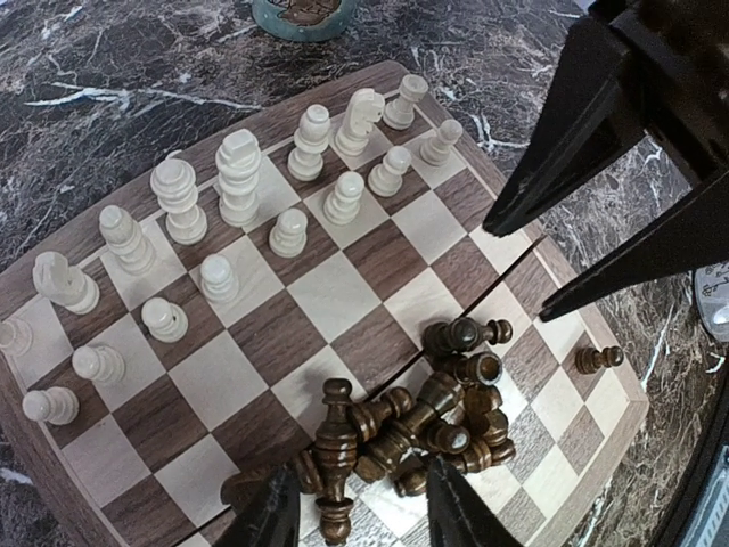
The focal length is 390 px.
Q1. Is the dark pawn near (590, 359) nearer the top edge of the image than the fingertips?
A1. Yes.

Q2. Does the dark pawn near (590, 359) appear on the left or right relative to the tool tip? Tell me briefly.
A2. Right, no doubt.

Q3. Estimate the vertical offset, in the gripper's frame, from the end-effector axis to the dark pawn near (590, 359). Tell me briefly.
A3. You'd move 0.031 m down.

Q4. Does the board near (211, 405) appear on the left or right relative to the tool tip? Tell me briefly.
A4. Left, no doubt.

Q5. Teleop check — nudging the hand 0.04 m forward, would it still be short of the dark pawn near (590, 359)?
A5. Yes.

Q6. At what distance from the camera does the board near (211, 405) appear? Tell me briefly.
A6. It's 0.142 m away.

